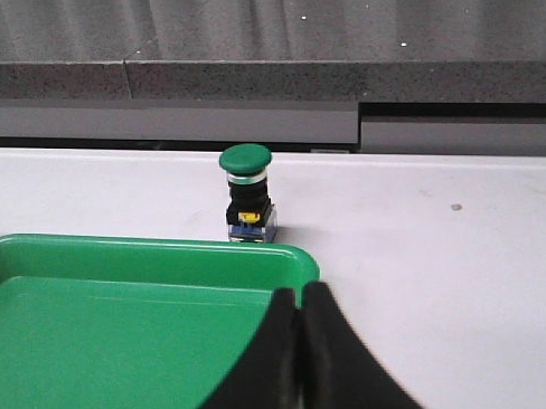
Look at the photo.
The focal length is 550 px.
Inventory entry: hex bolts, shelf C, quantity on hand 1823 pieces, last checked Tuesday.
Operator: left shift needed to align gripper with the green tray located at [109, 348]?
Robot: yes
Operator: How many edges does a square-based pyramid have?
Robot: Eight edges
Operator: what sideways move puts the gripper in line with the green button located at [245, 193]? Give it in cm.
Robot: left by 4.1
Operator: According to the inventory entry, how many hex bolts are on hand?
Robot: 1823 pieces
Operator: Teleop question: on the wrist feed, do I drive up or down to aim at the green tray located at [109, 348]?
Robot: down
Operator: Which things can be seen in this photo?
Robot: A green tray, a small push button with a green cap, a pale tabletop, a grey stone-like ledge and a dark gripper tip are in view.
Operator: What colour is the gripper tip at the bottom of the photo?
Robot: Black or very dark grey
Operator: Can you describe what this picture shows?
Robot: A dark gripper reaches over a pale surface holding a shallow tray, with a push button standing upright behind it and a speckled stone-like ledge at the back.
